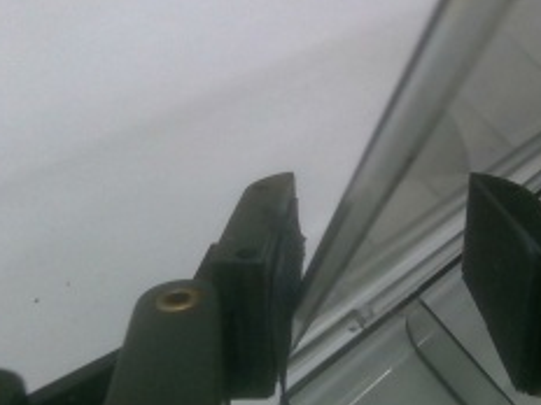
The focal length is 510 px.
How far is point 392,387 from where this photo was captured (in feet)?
0.563

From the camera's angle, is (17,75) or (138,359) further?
(17,75)

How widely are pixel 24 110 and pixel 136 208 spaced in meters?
0.065

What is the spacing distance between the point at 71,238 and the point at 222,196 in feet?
0.184

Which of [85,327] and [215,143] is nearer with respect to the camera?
[85,327]

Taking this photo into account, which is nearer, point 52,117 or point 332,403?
point 332,403

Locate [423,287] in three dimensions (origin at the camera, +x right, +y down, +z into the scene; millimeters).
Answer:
(46, 26, 149)

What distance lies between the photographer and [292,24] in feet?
0.892

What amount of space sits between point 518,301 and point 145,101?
7.43 inches

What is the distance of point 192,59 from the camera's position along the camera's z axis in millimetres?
245

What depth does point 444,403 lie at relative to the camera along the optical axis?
0.561 feet

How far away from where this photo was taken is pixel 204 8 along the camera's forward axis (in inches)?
10.51

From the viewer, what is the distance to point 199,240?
0.194 metres

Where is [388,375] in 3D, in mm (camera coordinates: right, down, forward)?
(41, 60, 174)

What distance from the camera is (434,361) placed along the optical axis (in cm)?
17.8

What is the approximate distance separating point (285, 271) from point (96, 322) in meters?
0.109

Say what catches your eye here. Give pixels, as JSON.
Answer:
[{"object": "lid", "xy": [458, 112]}]

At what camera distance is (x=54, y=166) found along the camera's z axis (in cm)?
20.3
